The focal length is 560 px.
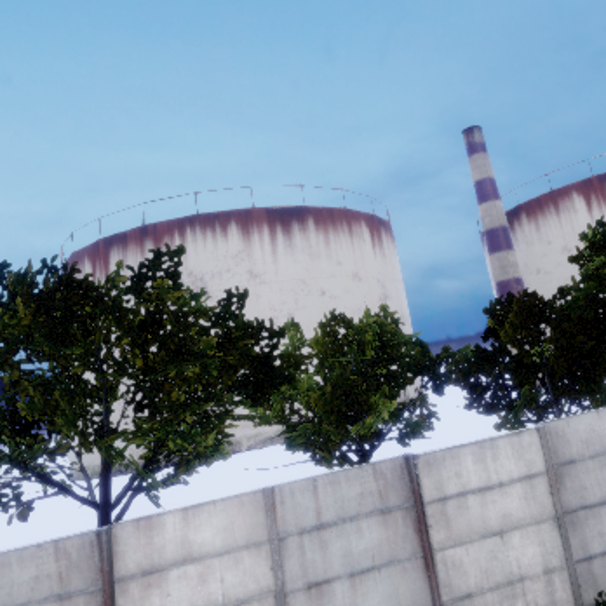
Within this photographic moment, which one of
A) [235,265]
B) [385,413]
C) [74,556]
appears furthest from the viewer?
[235,265]

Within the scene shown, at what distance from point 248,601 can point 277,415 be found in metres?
8.79

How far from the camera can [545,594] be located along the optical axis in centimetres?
1151

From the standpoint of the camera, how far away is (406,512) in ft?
38.6

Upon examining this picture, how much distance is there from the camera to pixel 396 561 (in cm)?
1162

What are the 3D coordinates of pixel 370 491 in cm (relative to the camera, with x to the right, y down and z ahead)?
(145, 377, 1181)

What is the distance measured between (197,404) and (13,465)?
3.72m

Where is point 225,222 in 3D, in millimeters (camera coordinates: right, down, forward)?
(-9866, -11149, 77001)

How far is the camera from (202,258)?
76.2 metres

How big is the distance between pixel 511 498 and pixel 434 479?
1704mm

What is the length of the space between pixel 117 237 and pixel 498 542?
76.0m

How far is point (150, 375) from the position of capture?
42.0 ft

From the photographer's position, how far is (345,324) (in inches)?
758

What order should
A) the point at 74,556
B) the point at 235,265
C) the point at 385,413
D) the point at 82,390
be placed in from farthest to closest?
the point at 235,265, the point at 385,413, the point at 82,390, the point at 74,556

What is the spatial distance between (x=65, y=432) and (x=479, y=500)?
8274 millimetres

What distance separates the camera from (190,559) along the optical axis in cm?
1160

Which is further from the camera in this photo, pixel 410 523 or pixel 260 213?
pixel 260 213

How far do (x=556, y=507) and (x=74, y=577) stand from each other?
923 cm

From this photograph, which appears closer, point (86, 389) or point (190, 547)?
point (190, 547)

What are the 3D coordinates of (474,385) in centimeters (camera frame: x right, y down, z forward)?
(523, 248, 1661)

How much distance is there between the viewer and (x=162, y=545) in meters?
11.6

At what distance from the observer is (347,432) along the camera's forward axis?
1646 centimetres

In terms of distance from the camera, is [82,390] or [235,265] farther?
[235,265]
